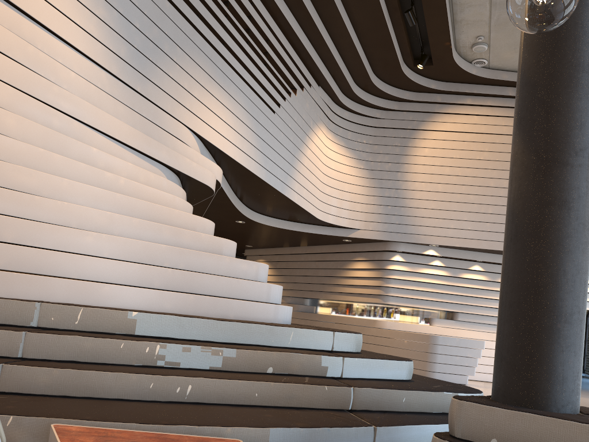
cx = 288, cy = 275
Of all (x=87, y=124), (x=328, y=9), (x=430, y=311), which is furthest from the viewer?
(x=430, y=311)

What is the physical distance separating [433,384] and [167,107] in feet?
12.1

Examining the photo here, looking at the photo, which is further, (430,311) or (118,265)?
(430,311)

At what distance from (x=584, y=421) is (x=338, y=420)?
4.90 feet

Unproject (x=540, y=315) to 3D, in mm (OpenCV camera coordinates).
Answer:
(1128, 175, 2266)

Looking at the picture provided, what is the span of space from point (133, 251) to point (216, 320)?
83 cm

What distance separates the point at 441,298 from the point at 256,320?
757cm

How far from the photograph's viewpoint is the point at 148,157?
15.9ft

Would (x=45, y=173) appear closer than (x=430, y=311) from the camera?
Yes

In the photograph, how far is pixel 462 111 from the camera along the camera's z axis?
33.6ft

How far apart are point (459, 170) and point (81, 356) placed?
8895 millimetres

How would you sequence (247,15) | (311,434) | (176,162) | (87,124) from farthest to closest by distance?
(247,15) → (176,162) → (87,124) → (311,434)

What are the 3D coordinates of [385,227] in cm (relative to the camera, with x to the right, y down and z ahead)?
(198, -98, 1033)

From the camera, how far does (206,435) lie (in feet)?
8.86

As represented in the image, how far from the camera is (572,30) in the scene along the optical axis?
2349 millimetres

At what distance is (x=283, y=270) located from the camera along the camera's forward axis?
13.3 m

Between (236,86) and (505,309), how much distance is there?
506cm

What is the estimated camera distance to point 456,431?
228 centimetres

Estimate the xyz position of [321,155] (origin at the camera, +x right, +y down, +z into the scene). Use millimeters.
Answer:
(621, -2287, 9651)

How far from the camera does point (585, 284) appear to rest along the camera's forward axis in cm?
231

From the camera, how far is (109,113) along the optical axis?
4.36 meters

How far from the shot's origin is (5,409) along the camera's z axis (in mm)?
2565

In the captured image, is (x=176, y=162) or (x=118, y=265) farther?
(x=176, y=162)
